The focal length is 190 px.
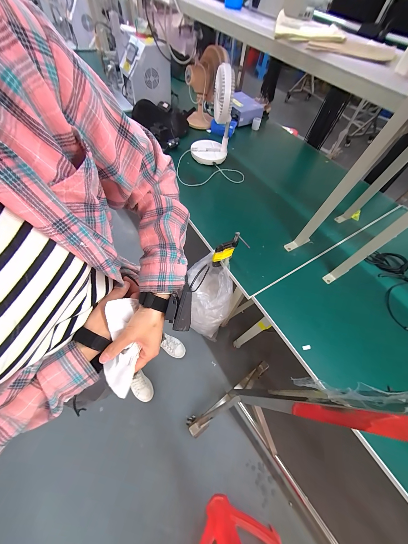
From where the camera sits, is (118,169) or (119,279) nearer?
(118,169)

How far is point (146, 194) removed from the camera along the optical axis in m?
0.31

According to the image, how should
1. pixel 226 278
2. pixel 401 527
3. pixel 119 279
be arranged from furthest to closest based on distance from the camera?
pixel 401 527 → pixel 226 278 → pixel 119 279

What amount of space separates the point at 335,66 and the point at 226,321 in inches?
48.73

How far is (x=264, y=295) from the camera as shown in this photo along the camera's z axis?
67.5 cm

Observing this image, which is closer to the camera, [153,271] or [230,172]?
[153,271]

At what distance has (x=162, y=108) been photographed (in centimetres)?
124.0

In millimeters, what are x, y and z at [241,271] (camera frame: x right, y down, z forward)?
(138, -1, 715)

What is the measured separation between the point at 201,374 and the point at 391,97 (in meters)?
1.32

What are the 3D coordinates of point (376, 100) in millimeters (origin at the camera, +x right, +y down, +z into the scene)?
(377, -375, 430)

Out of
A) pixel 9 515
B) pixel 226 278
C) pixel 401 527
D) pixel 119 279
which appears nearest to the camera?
pixel 119 279

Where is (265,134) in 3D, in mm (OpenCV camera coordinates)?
(431, -966, 1379)

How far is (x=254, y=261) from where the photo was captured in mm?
748

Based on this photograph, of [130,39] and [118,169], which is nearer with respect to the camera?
[118,169]

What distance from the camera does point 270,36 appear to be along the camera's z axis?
1.891 ft

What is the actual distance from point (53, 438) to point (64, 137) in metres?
1.74

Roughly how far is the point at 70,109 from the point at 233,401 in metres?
1.06

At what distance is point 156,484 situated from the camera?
3.356 ft

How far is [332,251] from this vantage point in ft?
2.63

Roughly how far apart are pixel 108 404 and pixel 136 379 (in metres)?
0.37

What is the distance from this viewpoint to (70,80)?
0.18 meters

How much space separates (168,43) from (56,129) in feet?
4.82

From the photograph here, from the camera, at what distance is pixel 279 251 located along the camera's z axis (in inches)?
30.76
